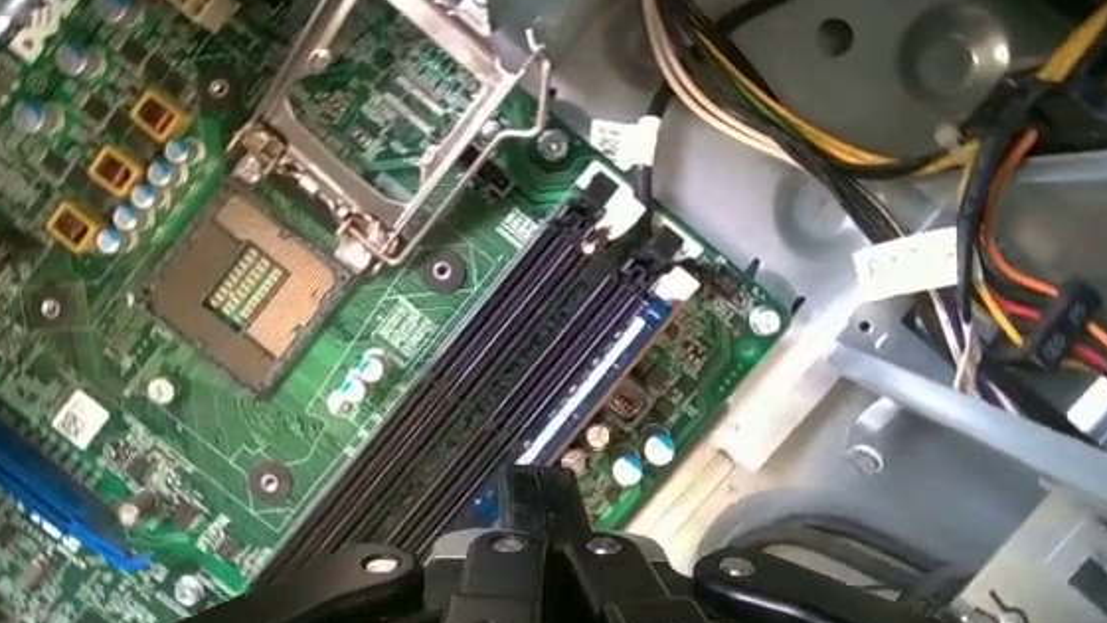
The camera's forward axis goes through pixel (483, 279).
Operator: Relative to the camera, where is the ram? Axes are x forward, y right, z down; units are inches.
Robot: (7.8, 1.1, 0.9)
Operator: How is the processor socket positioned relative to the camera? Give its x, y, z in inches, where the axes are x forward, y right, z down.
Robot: (8.2, -2.4, 0.0)
